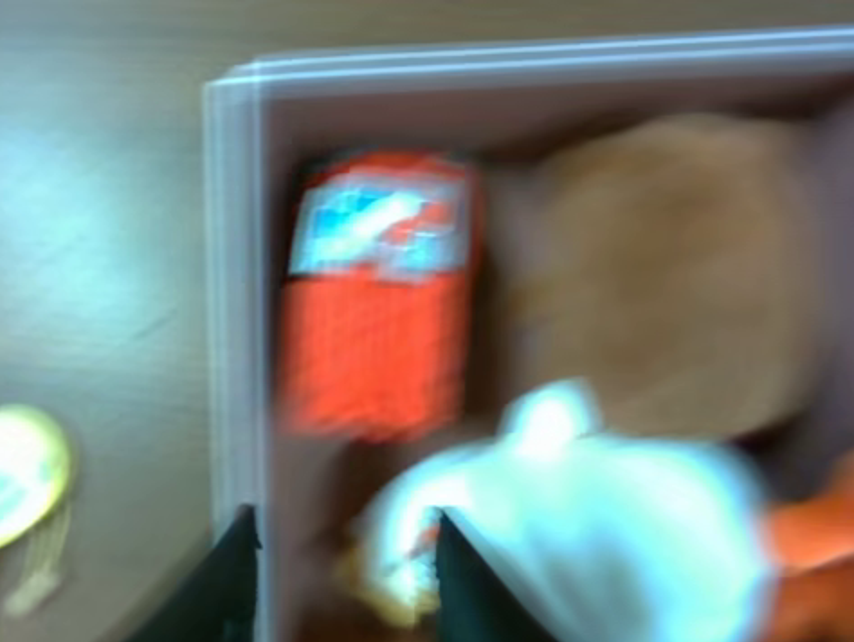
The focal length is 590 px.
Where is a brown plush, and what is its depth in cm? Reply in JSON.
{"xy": [680, 296], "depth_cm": 16.0}
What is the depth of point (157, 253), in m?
0.249
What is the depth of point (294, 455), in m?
0.239
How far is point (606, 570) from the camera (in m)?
0.173
